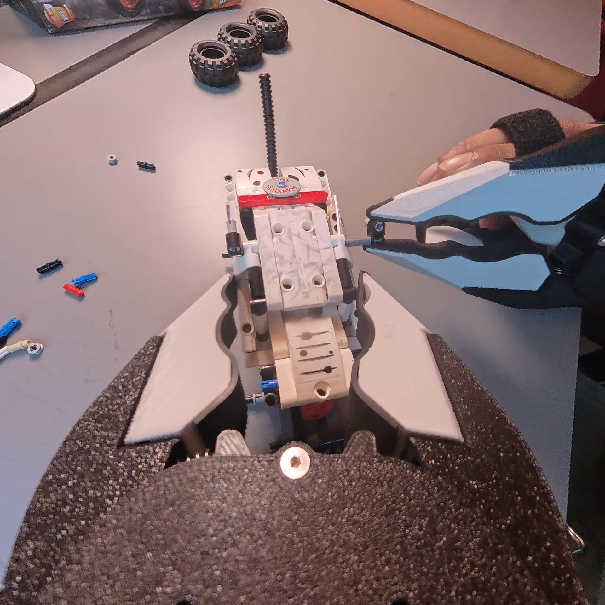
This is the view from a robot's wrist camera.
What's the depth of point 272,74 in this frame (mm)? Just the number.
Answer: 335
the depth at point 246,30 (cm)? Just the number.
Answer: 32.6
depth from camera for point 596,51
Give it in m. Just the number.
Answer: 0.404
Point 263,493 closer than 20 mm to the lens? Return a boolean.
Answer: false
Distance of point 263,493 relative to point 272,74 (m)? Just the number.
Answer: 0.444
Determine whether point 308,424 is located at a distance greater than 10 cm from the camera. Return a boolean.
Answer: true
